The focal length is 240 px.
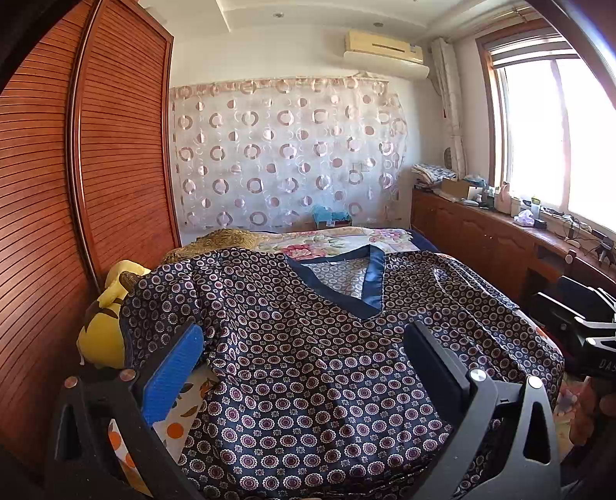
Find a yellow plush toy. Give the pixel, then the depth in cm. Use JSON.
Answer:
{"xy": [105, 323], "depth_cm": 41.2}

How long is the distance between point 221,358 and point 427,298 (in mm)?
329

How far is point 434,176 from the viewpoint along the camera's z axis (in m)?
1.818

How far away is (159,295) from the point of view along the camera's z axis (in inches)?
10.50

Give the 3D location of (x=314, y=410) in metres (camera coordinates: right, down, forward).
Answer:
(0.007, 0.147, 0.182)

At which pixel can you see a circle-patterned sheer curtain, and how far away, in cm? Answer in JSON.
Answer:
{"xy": [285, 153], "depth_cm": 197.8}

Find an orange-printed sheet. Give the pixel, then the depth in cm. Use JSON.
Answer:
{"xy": [180, 416], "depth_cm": 16.7}

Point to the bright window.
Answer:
(560, 137)

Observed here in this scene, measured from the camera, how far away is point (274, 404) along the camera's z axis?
0.190 metres

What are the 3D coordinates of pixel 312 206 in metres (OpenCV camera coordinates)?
(0.038, -0.406, 2.176)

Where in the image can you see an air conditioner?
(386, 50)

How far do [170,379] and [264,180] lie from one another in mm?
2112

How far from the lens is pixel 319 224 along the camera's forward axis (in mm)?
2087

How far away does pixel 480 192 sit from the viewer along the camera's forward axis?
151.2cm

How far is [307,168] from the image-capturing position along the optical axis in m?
2.048

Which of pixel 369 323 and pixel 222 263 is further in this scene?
pixel 222 263

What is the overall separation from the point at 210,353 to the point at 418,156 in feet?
8.008

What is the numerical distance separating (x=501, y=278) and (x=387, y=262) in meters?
1.241

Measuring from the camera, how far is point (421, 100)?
186.1cm

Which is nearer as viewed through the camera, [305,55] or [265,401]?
[265,401]

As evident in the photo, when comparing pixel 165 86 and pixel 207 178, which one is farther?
pixel 207 178

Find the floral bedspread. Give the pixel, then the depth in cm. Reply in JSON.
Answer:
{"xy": [327, 240], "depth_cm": 141.8}

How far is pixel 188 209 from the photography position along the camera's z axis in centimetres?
205.1
